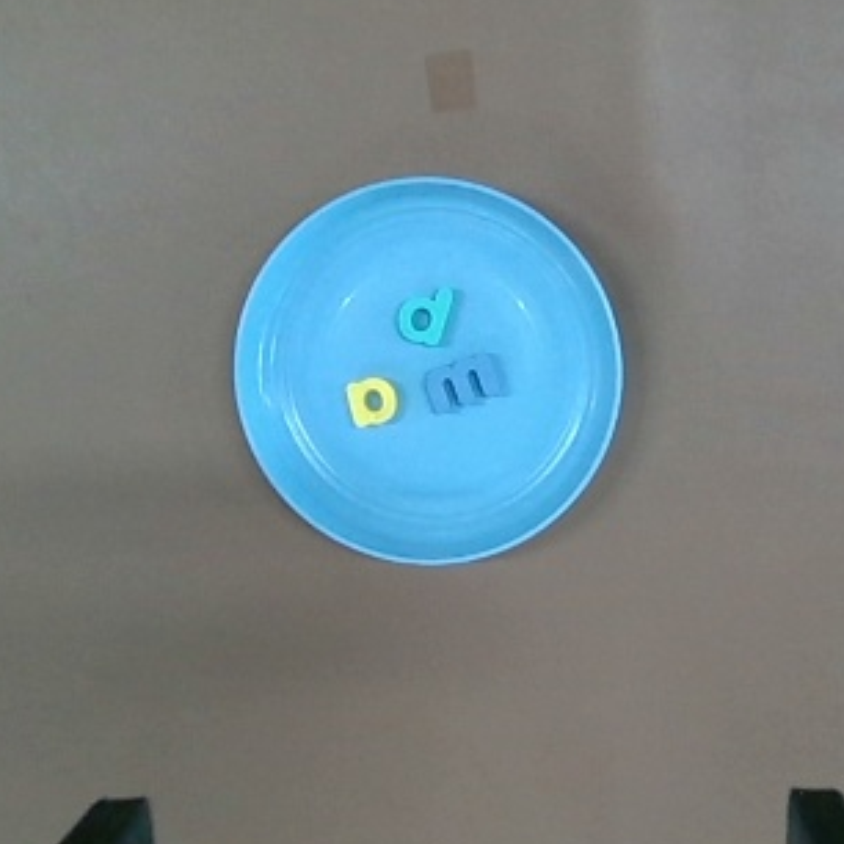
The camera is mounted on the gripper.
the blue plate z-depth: 22.0 inches
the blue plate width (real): 7.8 inches
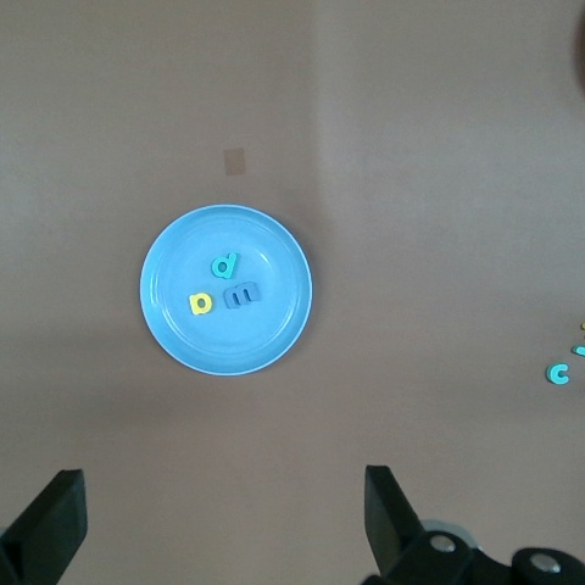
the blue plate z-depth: 22.1 inches
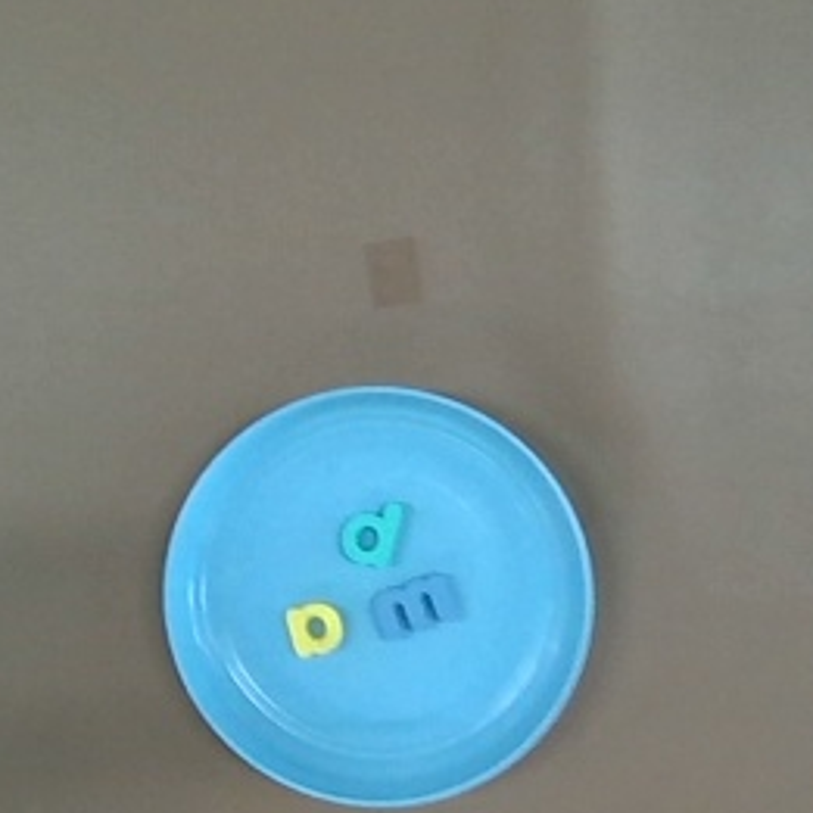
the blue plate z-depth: 22.6 inches
